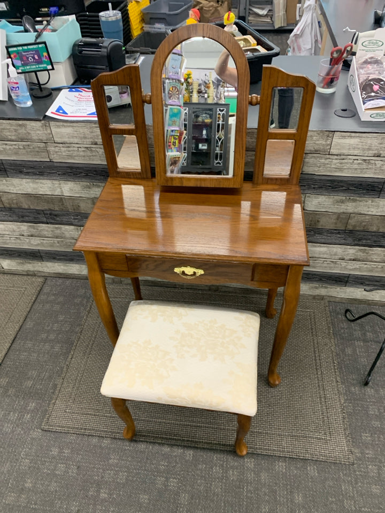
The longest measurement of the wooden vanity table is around 3.9 ft.
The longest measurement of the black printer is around 0.7 ft.
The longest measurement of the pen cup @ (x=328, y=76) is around 0.4 ft.
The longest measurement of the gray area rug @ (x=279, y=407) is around 3.6 ft.
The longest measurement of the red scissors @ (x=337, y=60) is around 0.6 ft.
